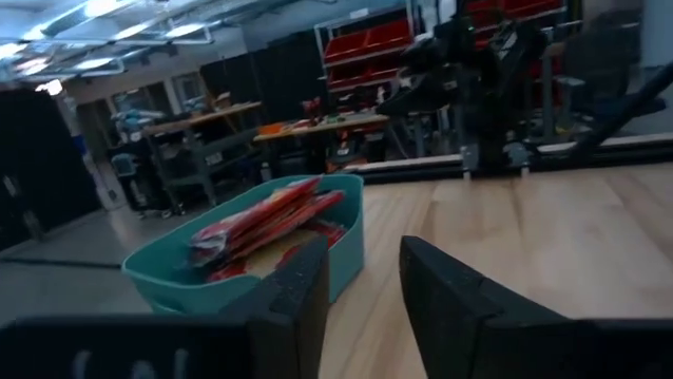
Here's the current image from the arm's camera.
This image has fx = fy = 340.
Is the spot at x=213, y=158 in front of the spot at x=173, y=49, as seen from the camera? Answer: Yes.
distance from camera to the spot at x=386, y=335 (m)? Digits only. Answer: 0.3
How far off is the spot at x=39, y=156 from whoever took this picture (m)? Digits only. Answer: 3.8
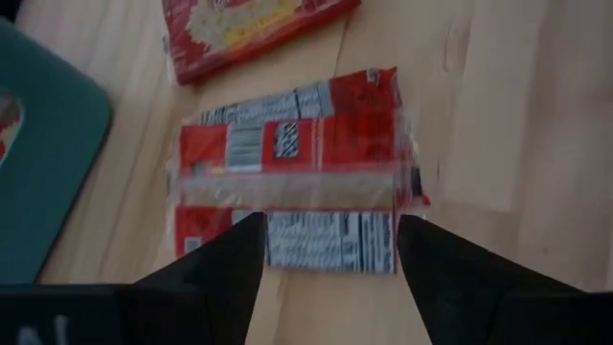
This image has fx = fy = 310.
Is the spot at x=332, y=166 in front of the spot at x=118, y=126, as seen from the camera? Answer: Yes.
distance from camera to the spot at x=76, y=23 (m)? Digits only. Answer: 0.3
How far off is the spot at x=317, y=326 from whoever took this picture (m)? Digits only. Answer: 0.2
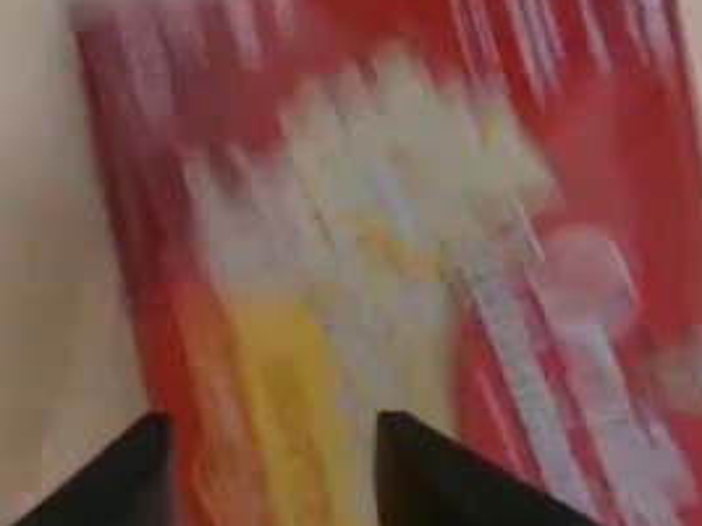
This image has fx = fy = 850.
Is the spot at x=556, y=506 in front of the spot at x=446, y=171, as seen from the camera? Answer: Yes.
